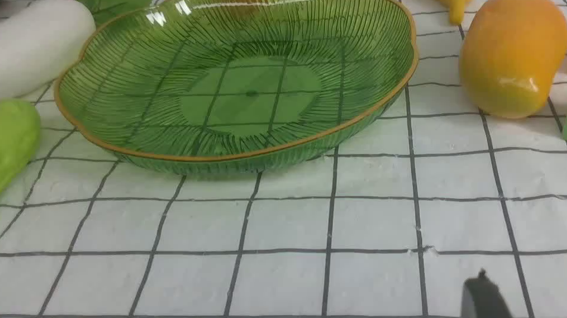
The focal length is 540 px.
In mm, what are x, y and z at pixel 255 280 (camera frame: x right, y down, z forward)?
(-14, 62, 276)

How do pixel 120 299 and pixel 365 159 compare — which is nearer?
pixel 120 299

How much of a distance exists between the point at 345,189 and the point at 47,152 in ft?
0.688

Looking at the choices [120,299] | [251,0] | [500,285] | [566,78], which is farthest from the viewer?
[251,0]

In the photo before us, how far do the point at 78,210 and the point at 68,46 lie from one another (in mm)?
177

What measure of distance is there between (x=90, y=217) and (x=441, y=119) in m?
0.230

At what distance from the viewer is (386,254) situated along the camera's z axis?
27.5cm

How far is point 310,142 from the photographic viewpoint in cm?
29.9

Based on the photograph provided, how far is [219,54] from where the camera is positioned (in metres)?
0.465

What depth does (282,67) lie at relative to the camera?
1.442 ft

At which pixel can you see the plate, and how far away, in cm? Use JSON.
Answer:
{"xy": [236, 76], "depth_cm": 43.6}

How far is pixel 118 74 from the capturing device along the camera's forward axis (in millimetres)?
432

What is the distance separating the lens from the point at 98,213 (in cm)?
33.2

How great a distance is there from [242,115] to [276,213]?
108 millimetres

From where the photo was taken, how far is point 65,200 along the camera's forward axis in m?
0.345

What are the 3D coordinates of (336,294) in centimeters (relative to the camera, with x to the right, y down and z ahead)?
(2.6, 6.7, 26.1)

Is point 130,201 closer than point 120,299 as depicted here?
No

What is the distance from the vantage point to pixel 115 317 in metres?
0.272
